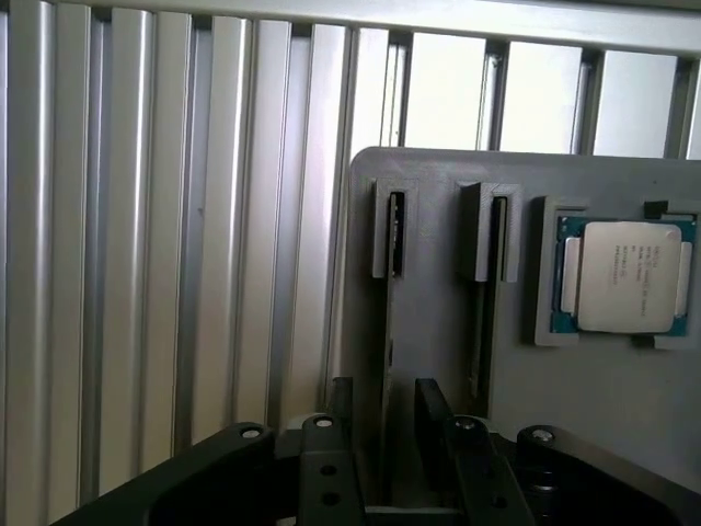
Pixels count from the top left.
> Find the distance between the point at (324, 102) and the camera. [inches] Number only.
6.9
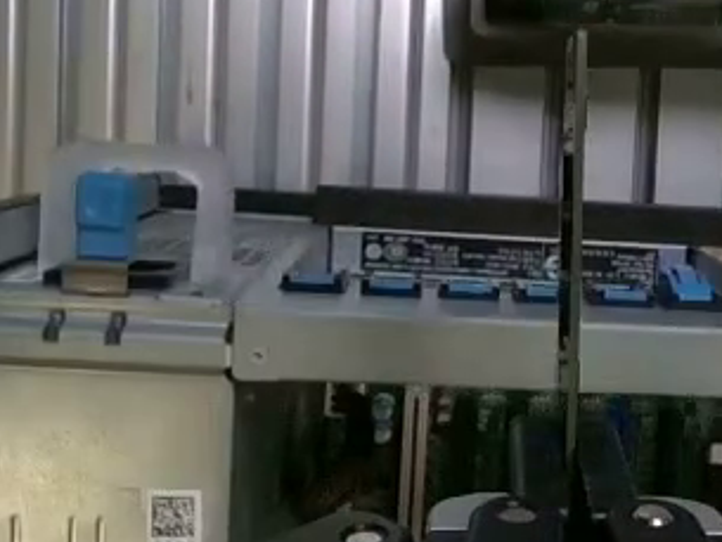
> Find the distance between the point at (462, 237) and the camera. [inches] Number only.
14.7
